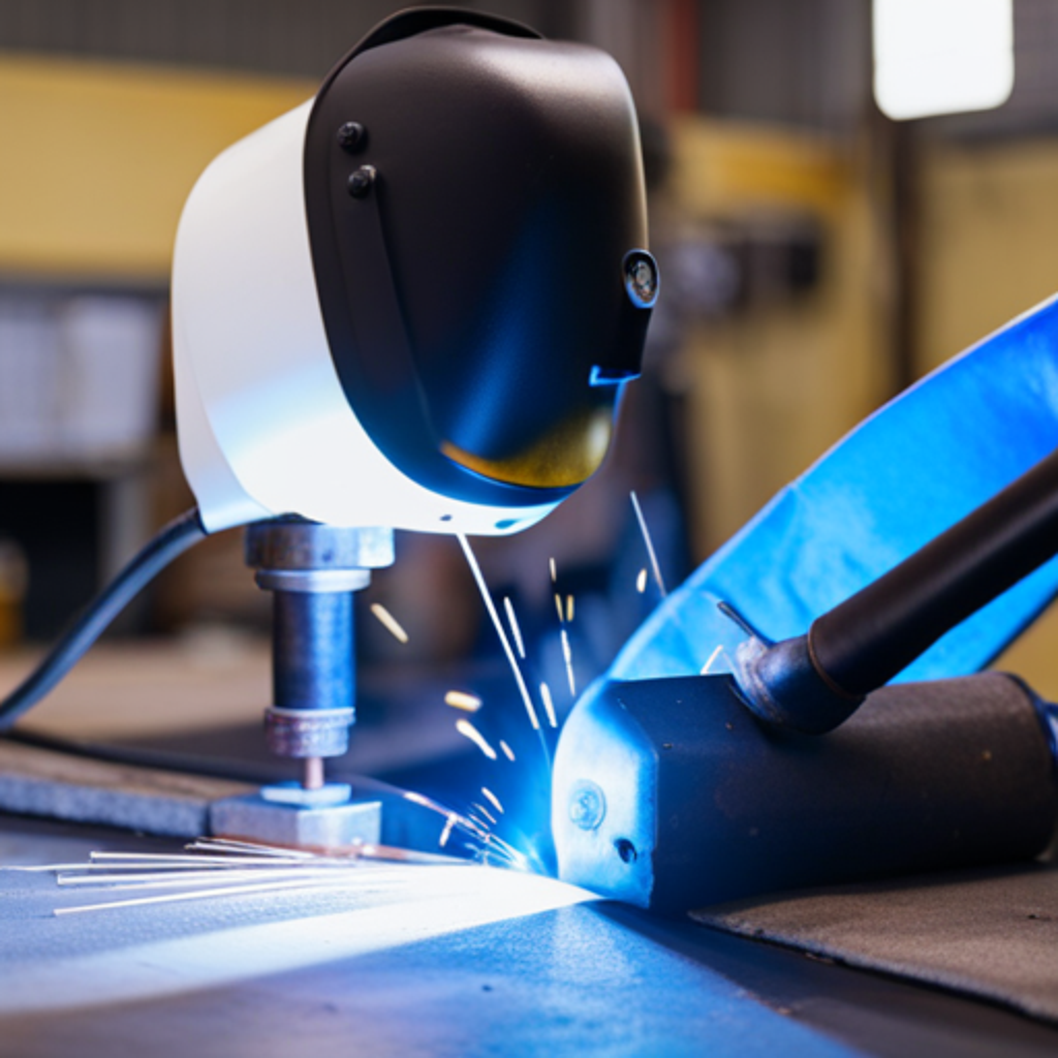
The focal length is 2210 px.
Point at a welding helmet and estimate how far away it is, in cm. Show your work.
Pixel: (418, 286)
Edge pixels: (224, 525), (583, 46)
Apparent span = √((583 − 224)² + (525 − 46)²) = 599 px
Physical span ≈ 31.1 cm
Depth = focal length × physical span ÷ apparent span = 2210 × 31.1 ÷ 599 = 114.7 cm
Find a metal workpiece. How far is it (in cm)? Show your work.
Pixel: (298, 821)
Edge pixels: (209, 817), (381, 825)
Apparent span = √((381 − 209)² + (825 − 817)²) = 172 px
Physical span ≈ 10.1 cm
Depth = focal length × physical span ÷ apparent span = 2210 × 10.1 ÷ 172 = 129.8 cm
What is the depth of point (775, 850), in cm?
117.4
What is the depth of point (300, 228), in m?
1.163
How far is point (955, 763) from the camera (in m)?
1.240
